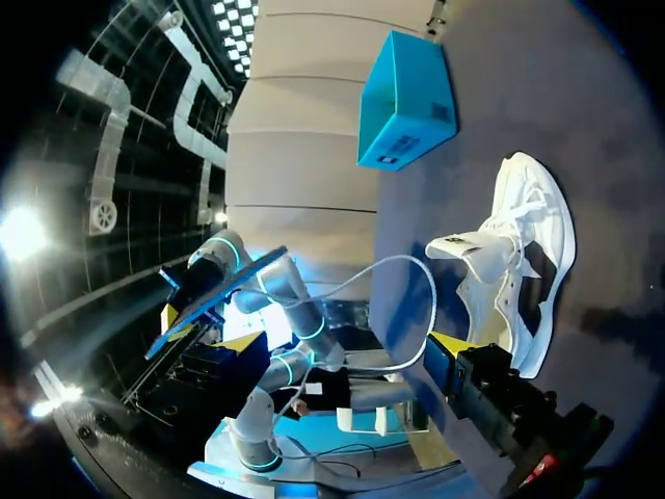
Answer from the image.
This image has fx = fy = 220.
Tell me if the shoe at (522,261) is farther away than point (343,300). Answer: nope
